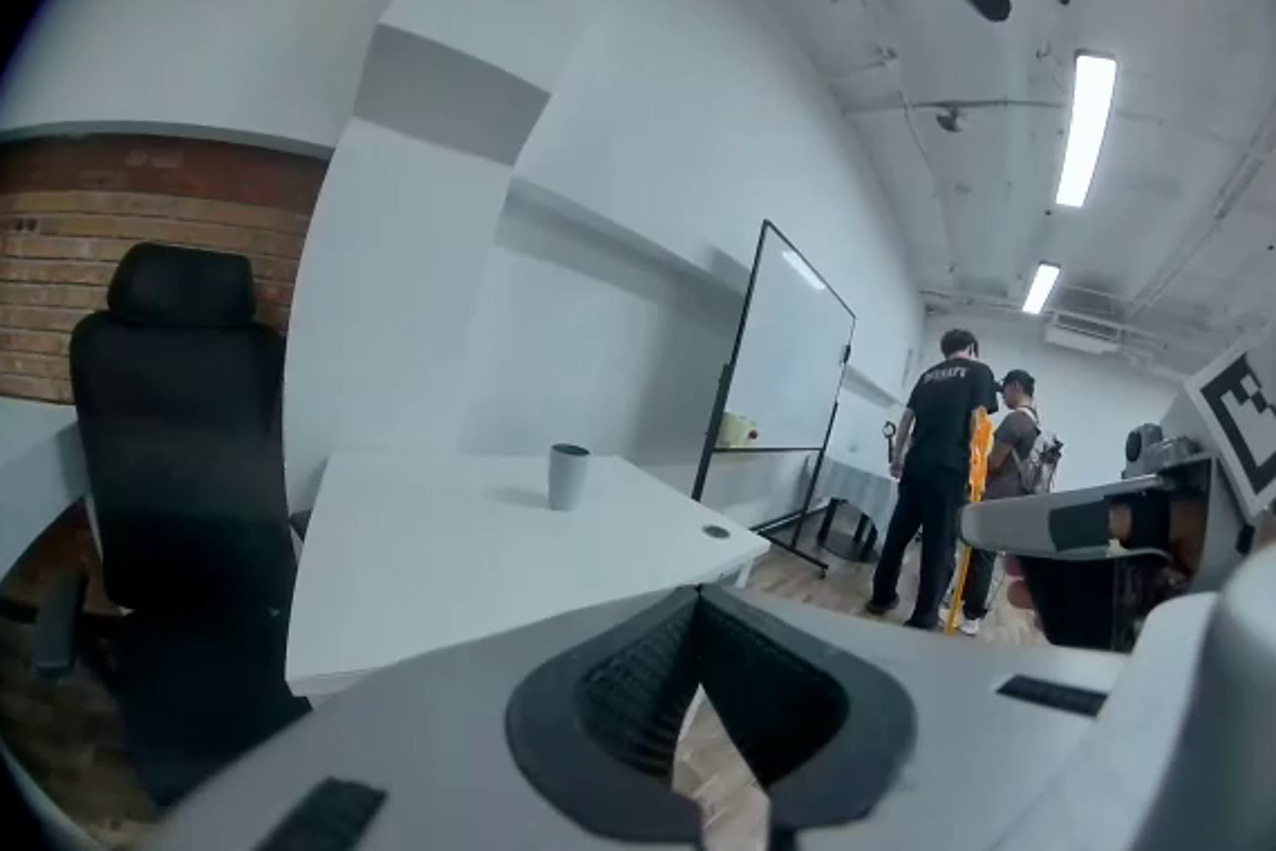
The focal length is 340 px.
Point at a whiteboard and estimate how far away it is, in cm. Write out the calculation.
Position in the image: (798, 328)
Edges: (769, 449), (811, 266)
Apparent size = sqrt((811 - 769)^2 + (449 - 266)^2) = 188 px
True size ≈ 87.7 cm
Distance from the camera = focal length * true size / apparent size = 340 * 87.7 / 188 = 158.6 cm
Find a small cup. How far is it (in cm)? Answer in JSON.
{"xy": [567, 460], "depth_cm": 61.3}
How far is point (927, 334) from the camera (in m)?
4.313
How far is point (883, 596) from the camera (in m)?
1.700
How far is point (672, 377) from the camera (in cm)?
142.9
